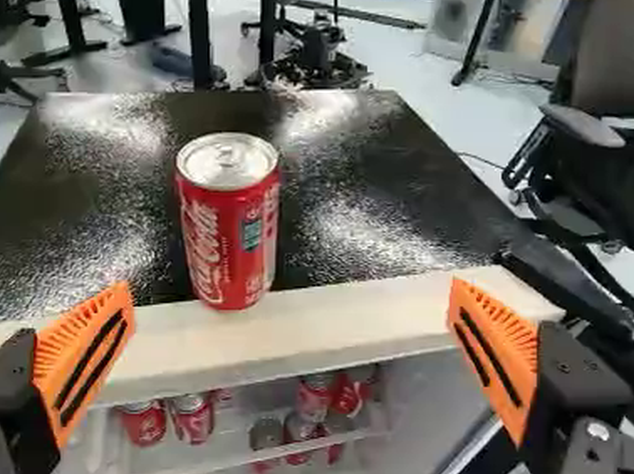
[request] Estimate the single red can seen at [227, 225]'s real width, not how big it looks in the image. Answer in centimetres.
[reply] In reality, the single red can seen at [227, 225] is 5.6 centimetres wide.
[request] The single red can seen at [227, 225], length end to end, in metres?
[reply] Measured along its longest side, the single red can seen at [227, 225] is about 0.112 metres.
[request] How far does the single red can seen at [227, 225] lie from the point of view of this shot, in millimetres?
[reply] The single red can seen at [227, 225] is at a depth of 216 millimetres.
